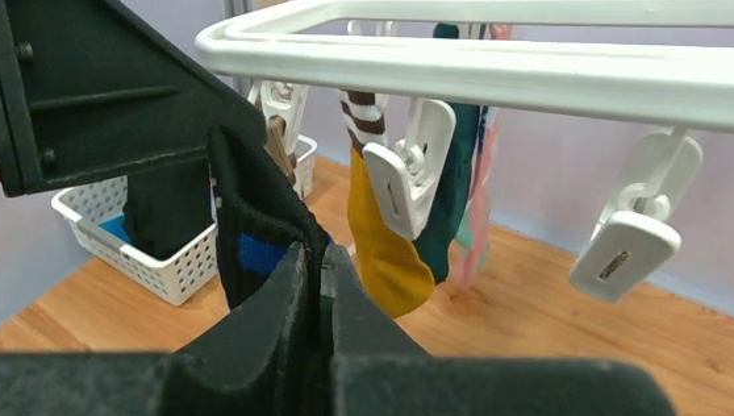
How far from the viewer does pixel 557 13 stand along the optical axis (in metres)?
0.207

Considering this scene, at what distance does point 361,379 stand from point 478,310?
26.59 inches

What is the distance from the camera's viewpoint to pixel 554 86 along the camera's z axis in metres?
0.132

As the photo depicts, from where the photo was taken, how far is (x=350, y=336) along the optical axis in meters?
0.087

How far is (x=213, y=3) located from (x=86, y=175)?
722 millimetres

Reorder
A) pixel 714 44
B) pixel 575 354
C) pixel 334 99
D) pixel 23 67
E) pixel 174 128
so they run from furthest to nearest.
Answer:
pixel 334 99 > pixel 575 354 > pixel 714 44 > pixel 174 128 > pixel 23 67

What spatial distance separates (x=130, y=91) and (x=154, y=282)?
0.522 m

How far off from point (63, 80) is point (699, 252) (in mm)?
723

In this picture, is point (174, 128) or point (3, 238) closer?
point (174, 128)

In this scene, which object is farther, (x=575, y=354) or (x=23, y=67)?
(x=575, y=354)

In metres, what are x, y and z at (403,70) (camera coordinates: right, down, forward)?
(0.010, -0.039, 0.159)

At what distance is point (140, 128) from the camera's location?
0.577ft

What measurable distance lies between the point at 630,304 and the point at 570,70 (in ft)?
2.138

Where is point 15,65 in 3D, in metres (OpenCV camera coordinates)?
(-0.091, -0.037, 0.141)

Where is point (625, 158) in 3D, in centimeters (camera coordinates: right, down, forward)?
(30.2, -5.8, 67.1)

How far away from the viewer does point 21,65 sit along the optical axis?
149 mm

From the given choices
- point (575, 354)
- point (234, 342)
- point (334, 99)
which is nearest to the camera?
point (234, 342)

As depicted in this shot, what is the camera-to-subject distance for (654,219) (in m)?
0.137

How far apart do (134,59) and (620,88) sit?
0.451ft

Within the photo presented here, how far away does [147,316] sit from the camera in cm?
65.5

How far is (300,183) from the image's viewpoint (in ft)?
2.600

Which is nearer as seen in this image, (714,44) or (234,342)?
(234,342)

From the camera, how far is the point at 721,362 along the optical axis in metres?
0.645
